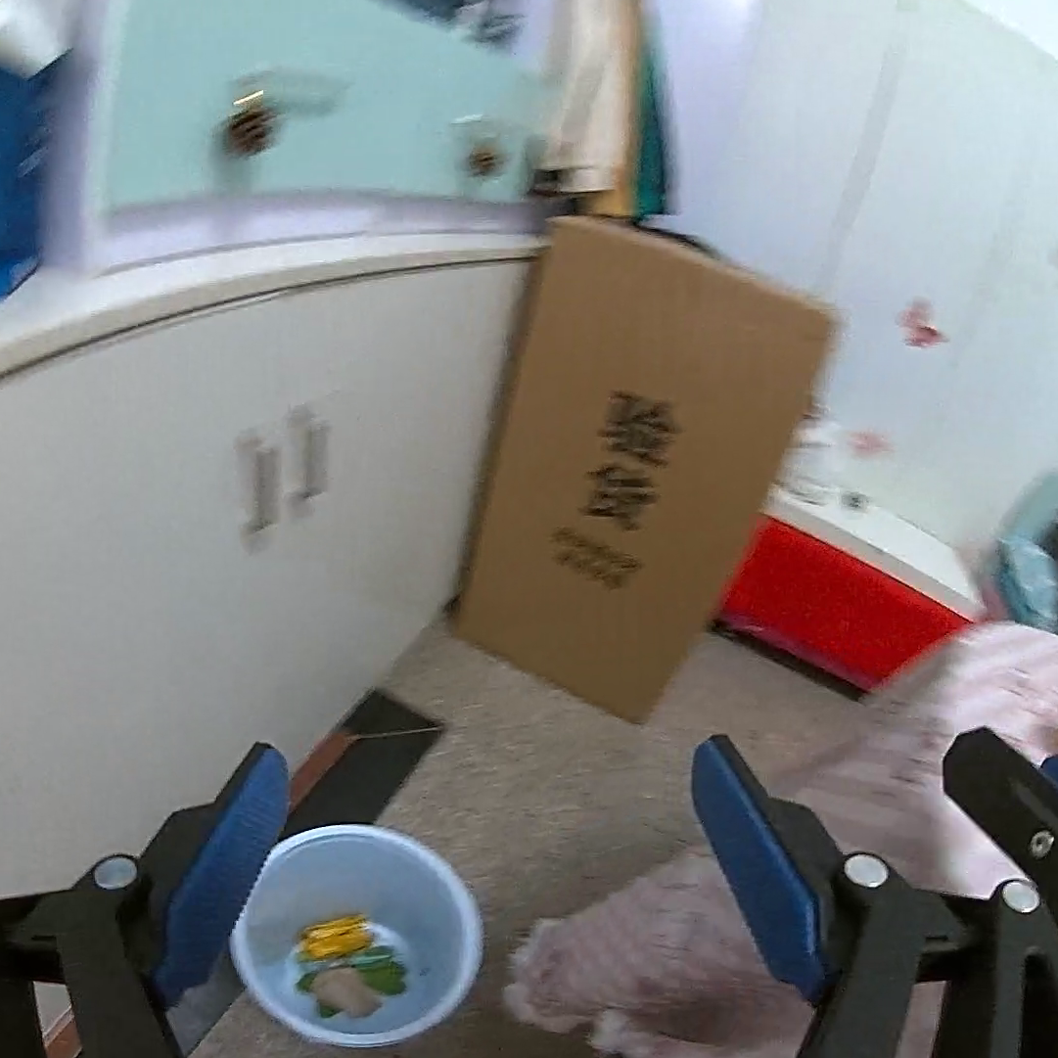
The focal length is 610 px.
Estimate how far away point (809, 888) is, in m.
0.067
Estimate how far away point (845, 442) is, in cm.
133.2
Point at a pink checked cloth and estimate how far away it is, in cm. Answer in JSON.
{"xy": [669, 984], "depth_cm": 34.8}
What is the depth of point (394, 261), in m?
0.542
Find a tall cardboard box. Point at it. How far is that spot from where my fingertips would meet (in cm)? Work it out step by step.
Where the fingertips would meet: pixel (486, 745), depth ≈ 13.1 cm
Tall cardboard box: pixel (665, 374), depth ≈ 80.3 cm
Forward = object depth − fingertip depth = 80.3 − 13.1 = 67.2 cm
Right of the fingertips ≈ 25.5 cm
Down from the fingertips ≈ -34.1 cm
Total distance = √(forward² + right² + down²) = √(67.2² + 25.5² + (-34.1)²) = 79.6 cm
